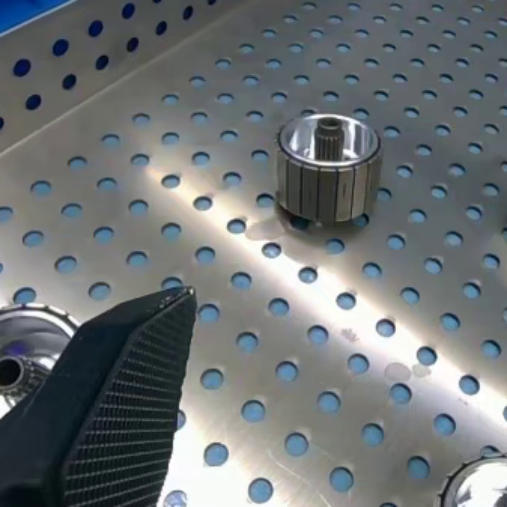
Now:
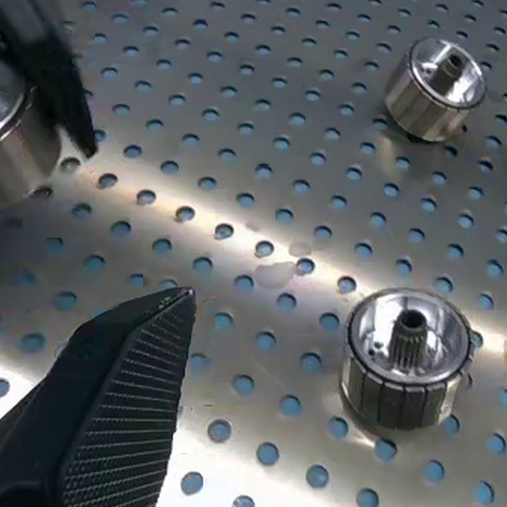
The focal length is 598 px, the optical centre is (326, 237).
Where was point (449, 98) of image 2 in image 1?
out of view
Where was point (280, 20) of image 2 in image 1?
[415, 101]
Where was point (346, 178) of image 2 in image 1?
[462, 293]
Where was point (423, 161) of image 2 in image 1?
out of view
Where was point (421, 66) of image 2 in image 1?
out of view
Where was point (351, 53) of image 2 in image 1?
[486, 148]
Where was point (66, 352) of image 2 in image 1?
on the gripper
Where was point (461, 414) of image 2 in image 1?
out of view
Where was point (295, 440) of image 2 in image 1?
out of view
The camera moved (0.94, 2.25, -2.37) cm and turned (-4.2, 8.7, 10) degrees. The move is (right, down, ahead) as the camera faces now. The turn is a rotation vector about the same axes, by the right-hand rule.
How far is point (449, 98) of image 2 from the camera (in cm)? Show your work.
Match in image 1: out of view, so can't triangulate
Depth by eye ≈ 24.6 cm
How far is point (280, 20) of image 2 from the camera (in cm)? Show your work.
Match in image 1: (415, 101)
Lens distortion: small
Without the rotation = (415, 101) rotated by (4.2, -8.7, -10) degrees = (296, 50)
Parallax in y = 50 − 20 = 30 px
Pixels from centre = 50 − 237 = -187 px
Depth = (focal length × move down − pixels from centre × move ahead) / parallax = (598 × 2.25 − (-187) × (-2.37)) / 30 = (1345.5 − 443.19) / 30 = 902.31 / 30 = 30.1 cm
